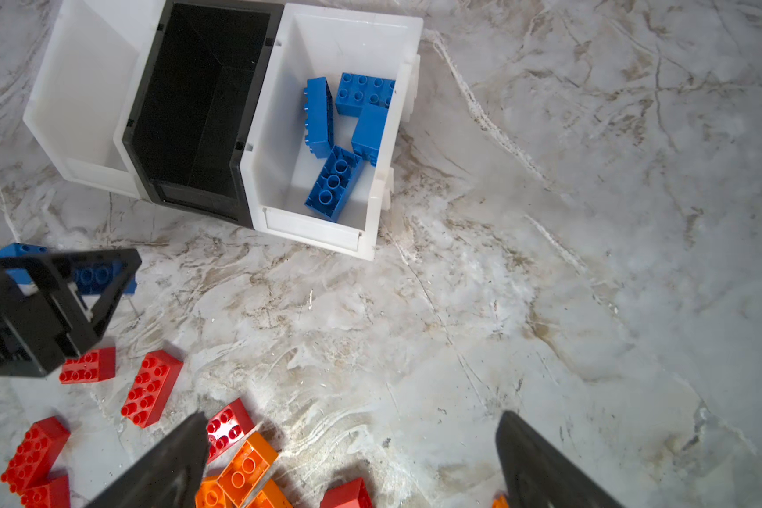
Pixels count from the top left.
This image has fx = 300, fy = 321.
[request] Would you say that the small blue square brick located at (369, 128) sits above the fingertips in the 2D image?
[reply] Yes
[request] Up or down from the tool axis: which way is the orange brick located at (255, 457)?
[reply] Down
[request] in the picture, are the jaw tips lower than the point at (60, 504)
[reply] No
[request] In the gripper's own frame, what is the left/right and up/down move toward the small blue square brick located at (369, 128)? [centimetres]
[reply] Right 1.9cm, up 6.6cm
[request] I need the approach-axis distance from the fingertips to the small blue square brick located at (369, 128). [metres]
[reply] 0.235m
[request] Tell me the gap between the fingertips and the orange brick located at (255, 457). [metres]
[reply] 0.239m
